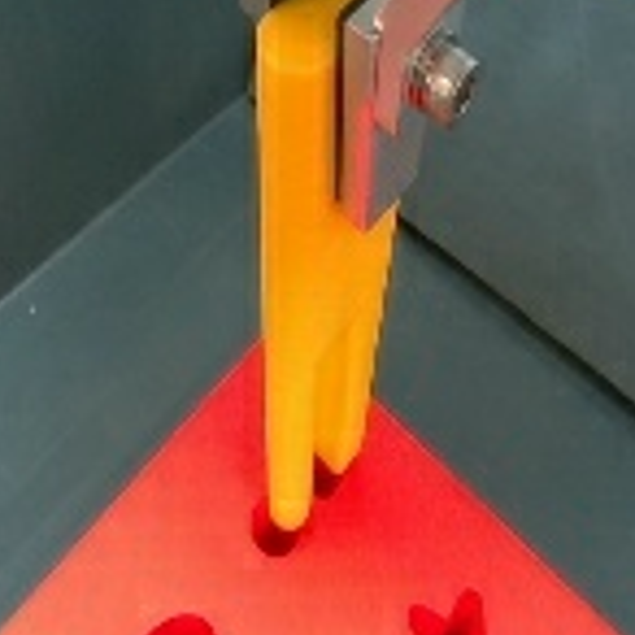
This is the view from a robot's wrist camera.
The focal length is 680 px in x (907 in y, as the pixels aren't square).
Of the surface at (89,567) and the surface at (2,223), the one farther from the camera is the surface at (2,223).
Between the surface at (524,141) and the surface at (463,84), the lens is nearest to the surface at (463,84).
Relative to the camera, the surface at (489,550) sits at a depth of 24 cm.
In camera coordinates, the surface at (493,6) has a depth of 35 cm.
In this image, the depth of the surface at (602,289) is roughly 33 cm.
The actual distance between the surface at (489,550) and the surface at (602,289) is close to 14 cm.
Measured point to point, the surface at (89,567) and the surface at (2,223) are 16 cm apart.
